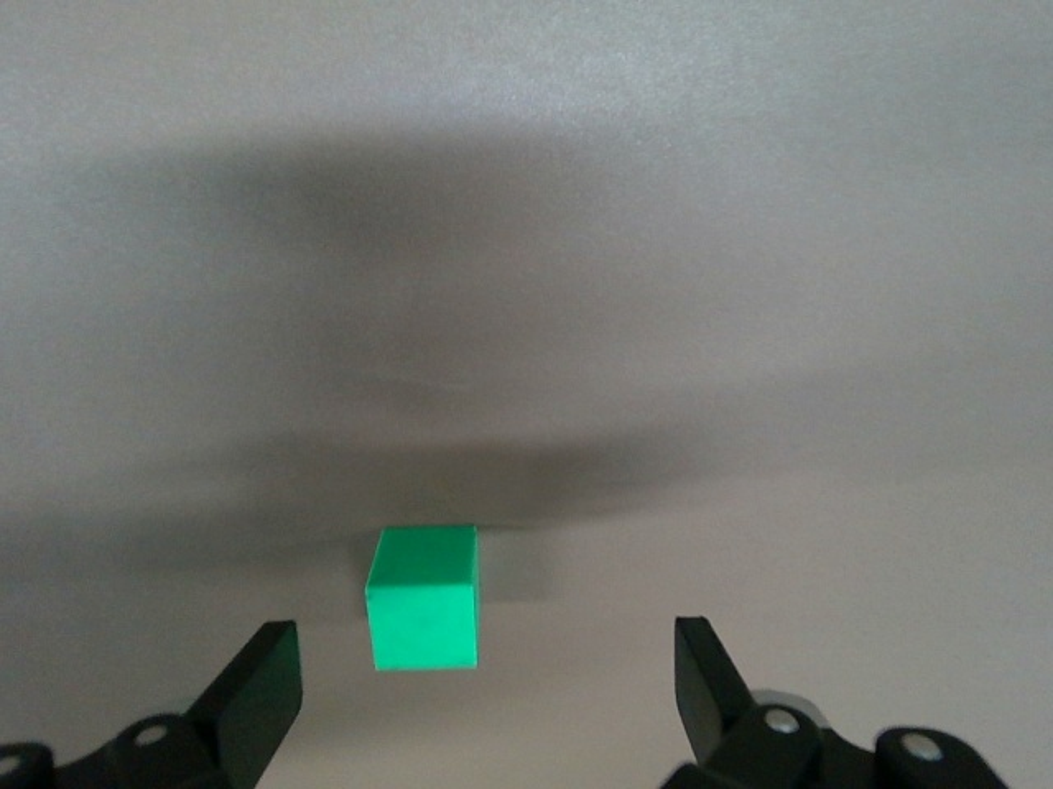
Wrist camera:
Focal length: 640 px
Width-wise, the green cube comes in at 0.036 m.
